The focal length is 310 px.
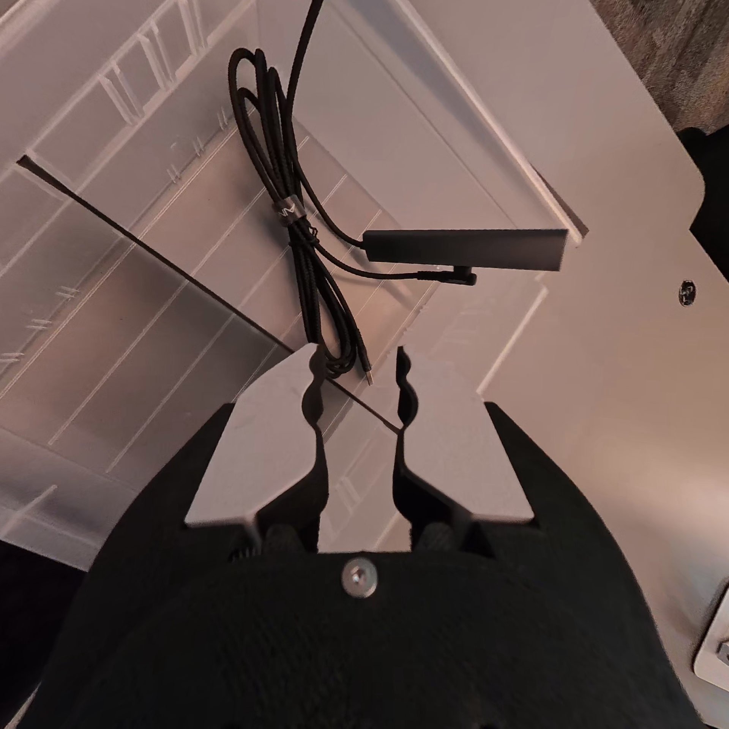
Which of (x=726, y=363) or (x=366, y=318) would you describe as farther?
(x=726, y=363)

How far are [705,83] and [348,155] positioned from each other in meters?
2.192

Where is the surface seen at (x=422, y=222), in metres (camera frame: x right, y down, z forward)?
(0.047, -0.114, 0.245)

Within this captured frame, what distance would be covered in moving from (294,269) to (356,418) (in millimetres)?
117

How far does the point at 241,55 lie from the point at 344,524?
26.0 cm

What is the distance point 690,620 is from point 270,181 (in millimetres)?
815

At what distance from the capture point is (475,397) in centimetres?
9.6

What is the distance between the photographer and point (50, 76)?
0.104 m

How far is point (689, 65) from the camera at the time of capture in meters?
1.315

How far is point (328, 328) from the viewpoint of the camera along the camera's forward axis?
0.228 metres

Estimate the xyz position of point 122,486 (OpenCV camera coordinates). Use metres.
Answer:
(-0.157, 0.079, 0.198)

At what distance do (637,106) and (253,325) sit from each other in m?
0.430

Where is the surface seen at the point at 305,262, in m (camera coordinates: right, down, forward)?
(-0.039, -0.066, 0.199)

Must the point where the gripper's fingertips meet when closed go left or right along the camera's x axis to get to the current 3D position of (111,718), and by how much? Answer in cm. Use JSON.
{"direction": "left", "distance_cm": 3.0}

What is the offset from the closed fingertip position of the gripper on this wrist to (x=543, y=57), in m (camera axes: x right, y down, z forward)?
(0.157, -0.261, 0.122)

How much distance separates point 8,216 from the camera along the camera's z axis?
0.122m

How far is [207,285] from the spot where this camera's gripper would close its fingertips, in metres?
0.126

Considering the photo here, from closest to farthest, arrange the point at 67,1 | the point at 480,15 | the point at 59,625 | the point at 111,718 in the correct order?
the point at 111,718, the point at 67,1, the point at 59,625, the point at 480,15

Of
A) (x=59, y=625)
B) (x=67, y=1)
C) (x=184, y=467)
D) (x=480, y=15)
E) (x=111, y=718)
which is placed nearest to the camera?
(x=111, y=718)

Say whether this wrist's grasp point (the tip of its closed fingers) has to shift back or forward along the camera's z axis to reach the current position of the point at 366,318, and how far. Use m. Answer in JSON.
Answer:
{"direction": "forward", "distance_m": 0.094}

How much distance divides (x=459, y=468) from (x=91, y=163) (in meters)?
0.196

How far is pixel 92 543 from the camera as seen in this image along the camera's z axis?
0.158 m

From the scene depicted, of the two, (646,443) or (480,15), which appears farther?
(646,443)

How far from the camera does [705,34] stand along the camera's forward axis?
132.9cm

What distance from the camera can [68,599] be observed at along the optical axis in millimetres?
180

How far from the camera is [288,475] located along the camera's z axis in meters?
0.071

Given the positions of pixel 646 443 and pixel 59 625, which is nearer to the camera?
pixel 59 625
